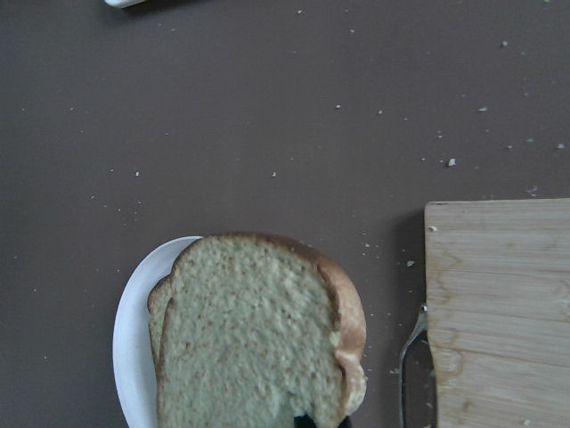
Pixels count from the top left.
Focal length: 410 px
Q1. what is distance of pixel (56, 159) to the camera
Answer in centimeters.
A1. roughly 49.0 centimeters

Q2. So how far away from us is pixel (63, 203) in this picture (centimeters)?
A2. roughly 47.8 centimeters

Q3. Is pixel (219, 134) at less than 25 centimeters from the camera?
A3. no

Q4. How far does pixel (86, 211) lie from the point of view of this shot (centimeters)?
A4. roughly 45.4 centimeters

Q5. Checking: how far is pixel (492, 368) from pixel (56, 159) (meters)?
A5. roughly 0.492 meters

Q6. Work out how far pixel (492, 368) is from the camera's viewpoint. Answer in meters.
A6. roughly 0.225 meters

